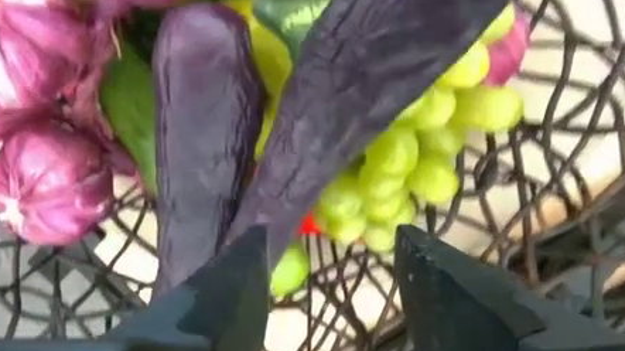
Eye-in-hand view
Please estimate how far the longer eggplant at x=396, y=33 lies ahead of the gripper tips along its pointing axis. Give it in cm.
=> 0.9 cm from the fingertips.
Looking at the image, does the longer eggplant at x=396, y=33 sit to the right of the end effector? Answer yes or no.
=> Yes.
